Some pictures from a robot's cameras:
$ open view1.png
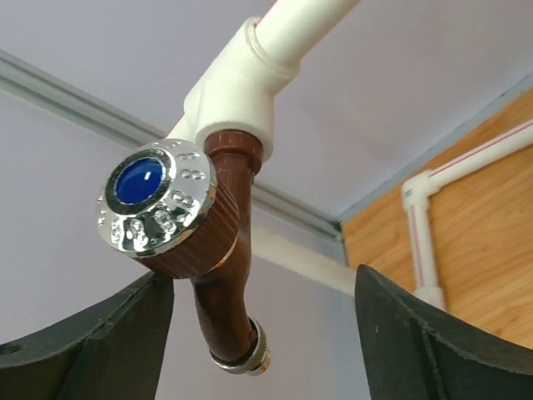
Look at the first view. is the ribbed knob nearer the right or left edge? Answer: Left
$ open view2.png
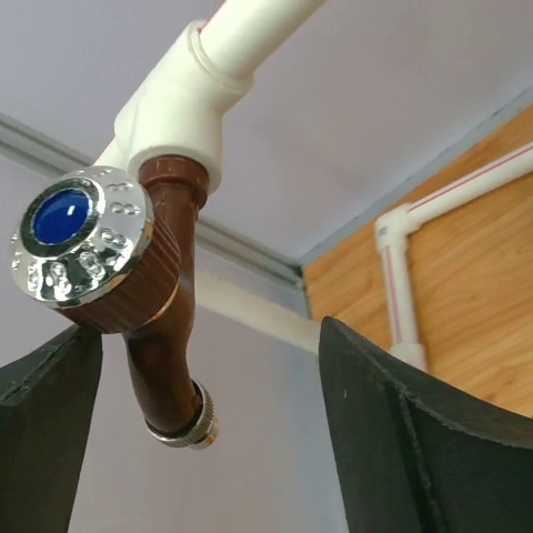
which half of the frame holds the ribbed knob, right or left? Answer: Left
